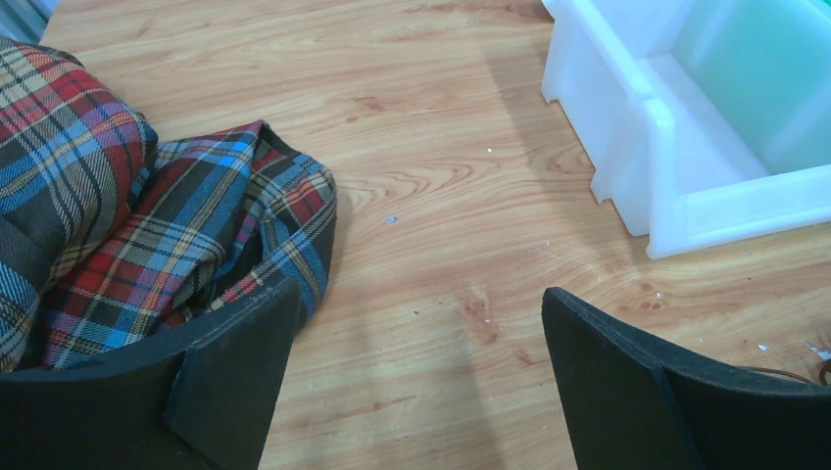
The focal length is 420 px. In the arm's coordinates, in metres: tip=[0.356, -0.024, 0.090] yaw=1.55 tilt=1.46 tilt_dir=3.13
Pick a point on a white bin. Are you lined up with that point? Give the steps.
White bin: pixel (688, 80)
Spot straight below the gripper: (436, 361)
Offset right in the image ~ 0.181 m
Offset up in the image ~ 0.198 m
Image right, in the arm's axes = (cos(yaw), sin(yaw)) = (cos(1.55), sin(1.55)) = (0.021, 1.000)
Image up, in the arm's axes = (-sin(yaw), cos(yaw)) = (-1.000, 0.021)
Move = offset right * image right + offset up * image up = 0.181 * (0.021, 1.000) + 0.198 * (-1.000, 0.021) = (-0.194, 0.185) m
New position = tip + move = (0.356, -0.024) + (-0.194, 0.185) = (0.162, 0.161) m
Length of the move = sqrt((-0.194)**2 + 0.185**2) = 0.268 m
Lined up (within 0.02 m)? 0.268 >= 0.02, so no
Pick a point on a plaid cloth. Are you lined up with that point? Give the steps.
Plaid cloth: pixel (151, 227)
Spot straight below the gripper: (436, 361)
Offset right in the image ~ -0.128 m
Offset up in the image ~ 0.042 m
Image right, in the arm's axes = (cos(yaw), sin(yaw)) = (cos(1.55), sin(1.55)) = (0.021, 1.000)
Image up, in the arm's axes = (-sin(yaw), cos(yaw)) = (-1.000, 0.021)
Move = offset right * image right + offset up * image up = -0.128 * (0.021, 1.000) + 0.042 * (-1.000, 0.021) = (-0.045, -0.127) m
New position = tip + move = (0.356, -0.024) + (-0.045, -0.127) = (0.311, -0.151) m
Length of the move = sqrt((-0.045)**2 + (-0.127)**2) = 0.135 m
Lined up (within 0.02 m)? 0.135 >= 0.02, so no
